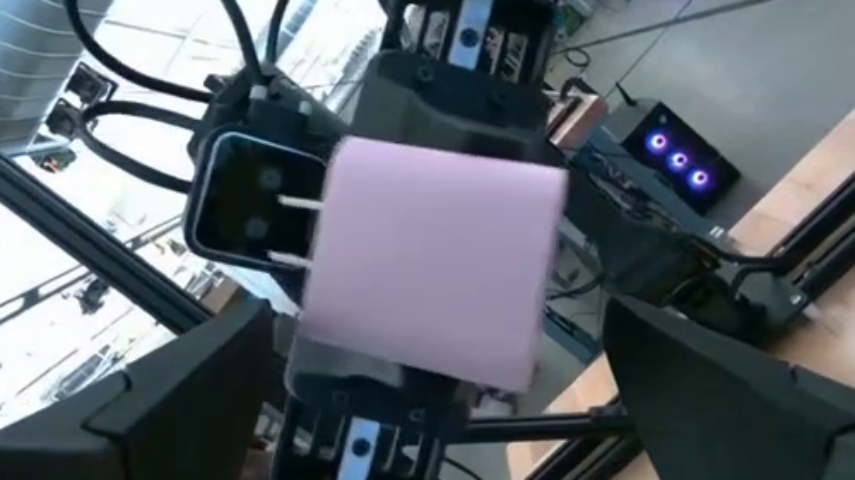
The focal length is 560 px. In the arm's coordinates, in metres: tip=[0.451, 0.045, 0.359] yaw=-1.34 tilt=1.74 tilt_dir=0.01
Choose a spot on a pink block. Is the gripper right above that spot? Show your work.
Pink block: at (431, 265)
Where the gripper would land: (446, 321)
Error right in the image ≈ 0.008 m, ignoring height (the point only appears left of the landing spot because of the viewpoint)
Error up in the image ≈ -0.006 m, ignoring height (the point only appears above the landing spot because of the viewpoint)
Image right, in the arm's axes = (cos(yaw), sin(yaw)) = (cos(-1.34), sin(-1.34)) = (0.229, -0.973)
Image up, in the arm's axes = (-sin(yaw), cos(yaw)) = (0.973, 0.229)
Move = error right * image right + error up * image up = 0.008 * (0.229, -0.973) + (-0.006) * (0.973, 0.229) = (-0.004, -0.009) m
New position = tip + move = (0.451, 0.045) + (-0.004, -0.009) = (0.447, 0.036) m
Distance to move = sqrt((-0.004)^2 + (-0.009)^2) = 0.010 m
Lined up (within 0.02 m)? 0.010 < 0.02, so yes
